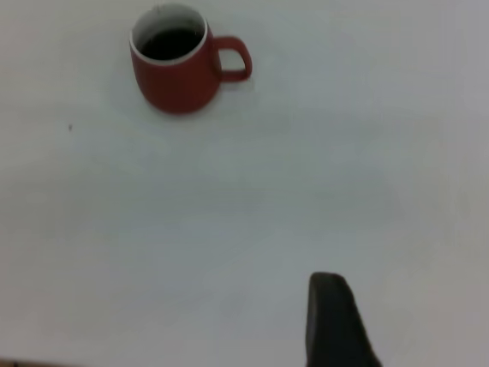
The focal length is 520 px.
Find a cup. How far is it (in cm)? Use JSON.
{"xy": [175, 75], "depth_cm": 52.7}
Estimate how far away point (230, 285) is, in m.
0.49
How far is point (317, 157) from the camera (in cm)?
54.5
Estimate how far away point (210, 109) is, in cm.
58.2
